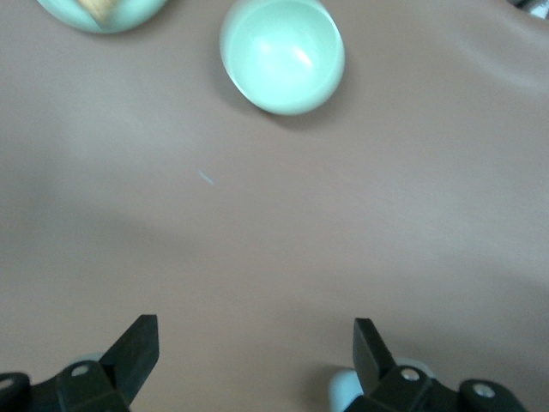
Measured from the camera, point 213,91 is 0.43 m away.
The depth of point 509,301 is 0.44 m.
Point 213,91 and point 9,249 are 0.34 m apart.
The range from the camera to point 364,77 is 0.43 m.
From where the picture was taken, point 502,217 is about 0.44 m away.
